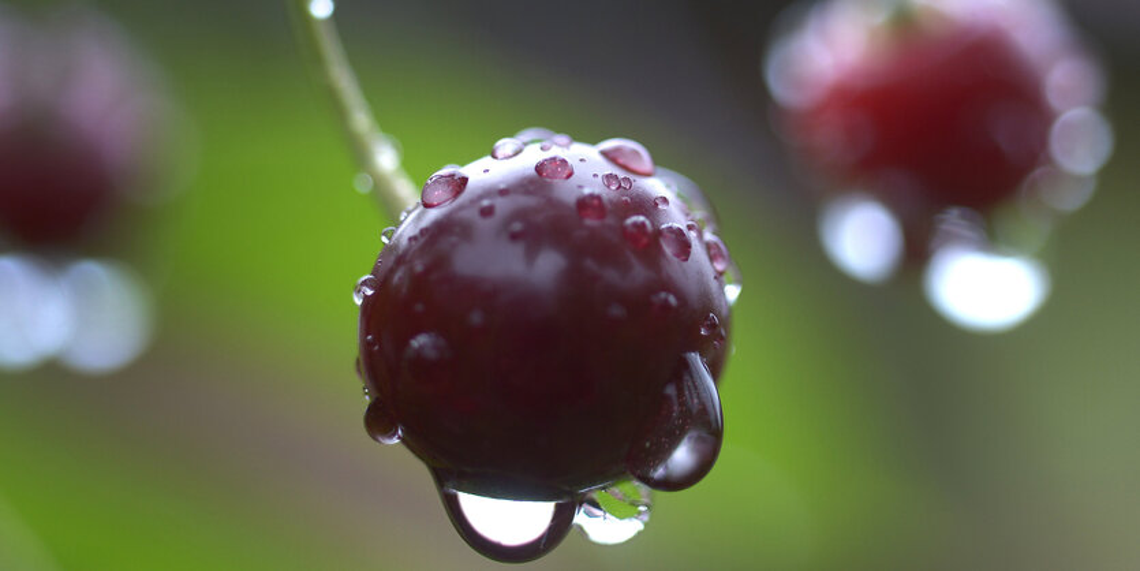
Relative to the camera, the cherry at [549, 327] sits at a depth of 0.078m.
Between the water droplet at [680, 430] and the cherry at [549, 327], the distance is 0.009m.
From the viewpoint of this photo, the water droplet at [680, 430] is 0.080m away.
